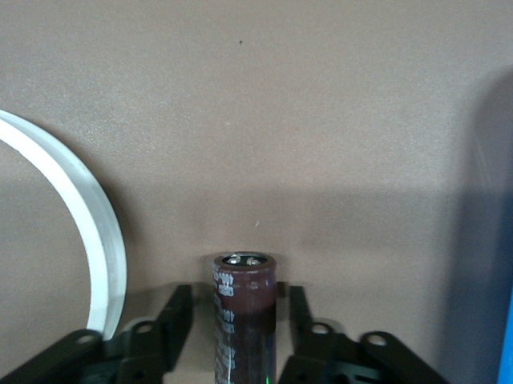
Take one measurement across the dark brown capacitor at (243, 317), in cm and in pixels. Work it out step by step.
Actual size ≈ 2.7 cm
Opposite edges: (215, 317), (275, 317)
Size in the image = 275 - 215 = 60 px
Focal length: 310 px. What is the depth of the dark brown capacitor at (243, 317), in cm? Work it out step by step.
Depth = focal length · actual size / size in the image = 310 · 2.7 / 60 = 13.9 cm
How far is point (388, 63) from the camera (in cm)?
15.5
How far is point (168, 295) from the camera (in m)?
0.16
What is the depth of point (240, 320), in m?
0.13
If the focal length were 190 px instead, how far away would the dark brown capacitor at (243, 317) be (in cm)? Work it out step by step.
Depth = focal length · actual size / size in the image = 190 · 2.7 / 60 = 8.6 cm
